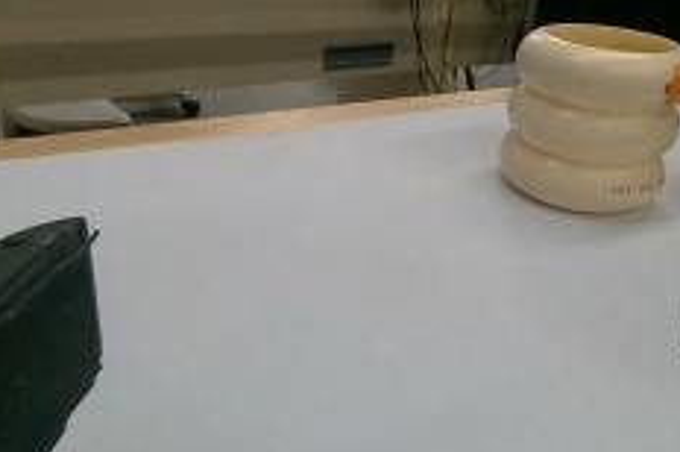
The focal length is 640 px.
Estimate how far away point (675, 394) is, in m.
0.252
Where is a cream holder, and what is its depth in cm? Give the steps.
Location: (608, 77)
Opposite edges: (508, 101), (675, 134)
Size in pixels = √((675 − 508)² + (134 − 101)²) = 170 px
Real size ≈ 9.7 cm
Distance = focal length × real size / size in pixels = 640 × 9.7 / 170 = 36.5 cm
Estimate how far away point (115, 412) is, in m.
0.228
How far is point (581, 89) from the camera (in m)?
0.354
